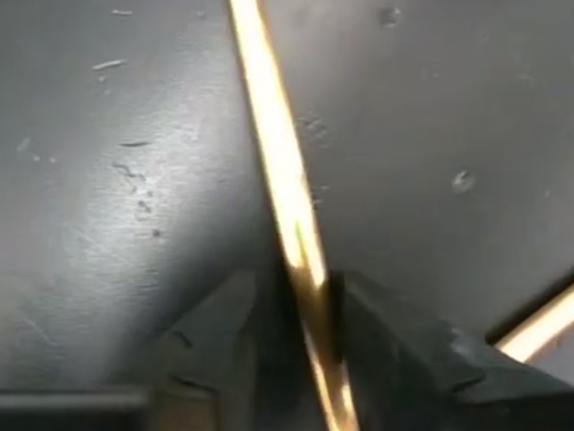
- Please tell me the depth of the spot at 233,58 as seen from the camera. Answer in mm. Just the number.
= 107
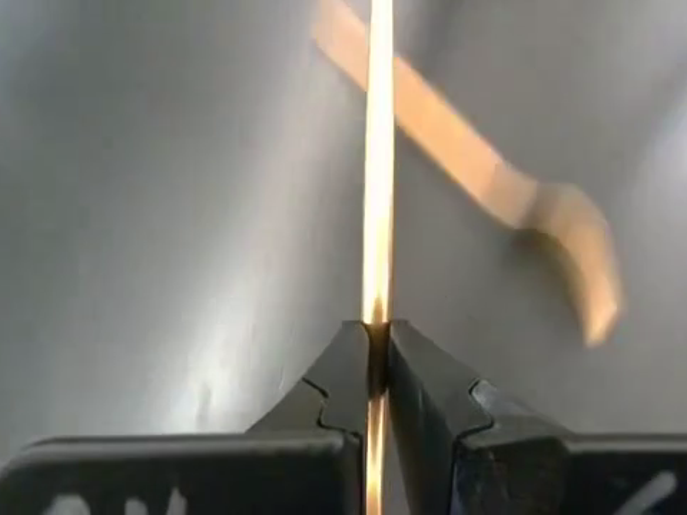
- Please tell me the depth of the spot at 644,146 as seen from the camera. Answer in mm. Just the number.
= 231
